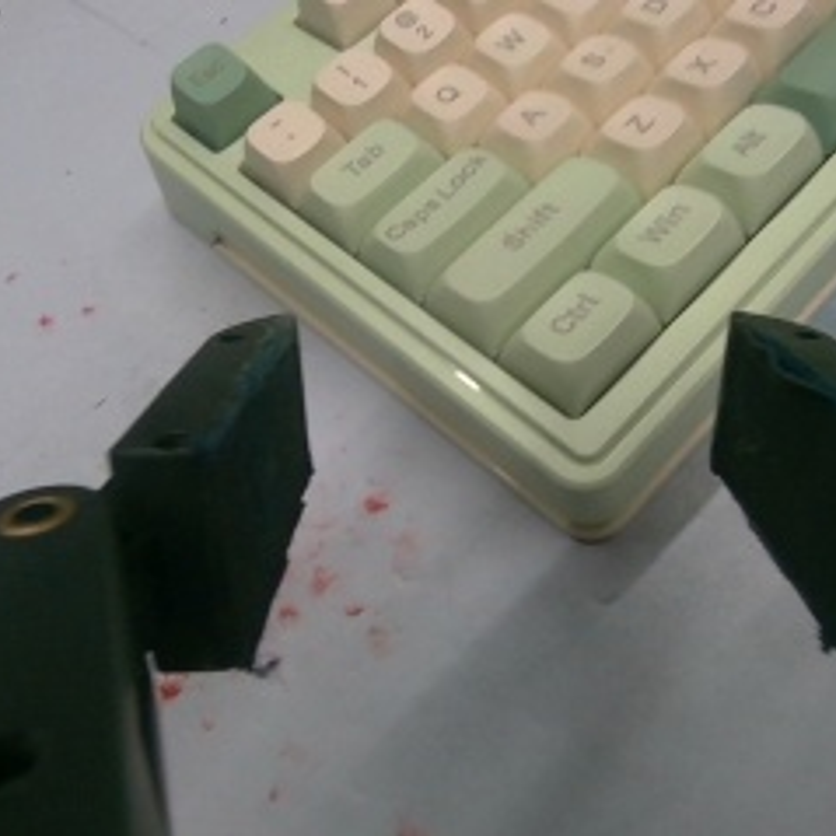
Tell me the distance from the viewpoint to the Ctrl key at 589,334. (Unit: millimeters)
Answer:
The camera is separated from the Ctrl key at 589,334 by 122 mm.
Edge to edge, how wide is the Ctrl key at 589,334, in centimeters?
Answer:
Side to side, the width of the Ctrl key at 589,334 is about 2.3 cm.
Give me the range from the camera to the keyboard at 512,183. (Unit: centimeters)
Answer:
From the viewpoint of this photo, the keyboard at 512,183 is 14.2 cm away.
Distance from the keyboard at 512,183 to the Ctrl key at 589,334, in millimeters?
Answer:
The distance separating the Ctrl key at 589,334 and the keyboard at 512,183 is roughly 38 mm.
